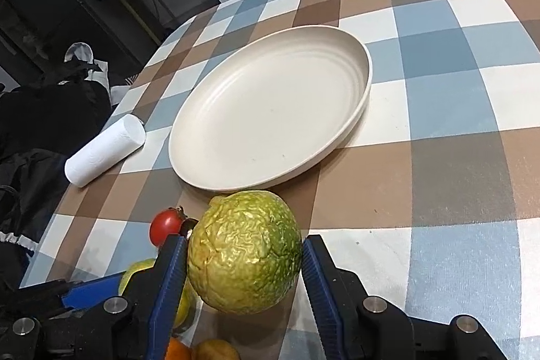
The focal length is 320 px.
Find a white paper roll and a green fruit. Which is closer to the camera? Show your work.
White paper roll: pixel (125, 136), depth ≈ 36.6 cm
Green fruit: pixel (244, 247), depth ≈ 10.0 cm
Compare the depths: 10.0 < 36.6
Answer: green fruit
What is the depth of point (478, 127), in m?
0.172
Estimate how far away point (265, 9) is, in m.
0.462
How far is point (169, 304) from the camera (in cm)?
8.2
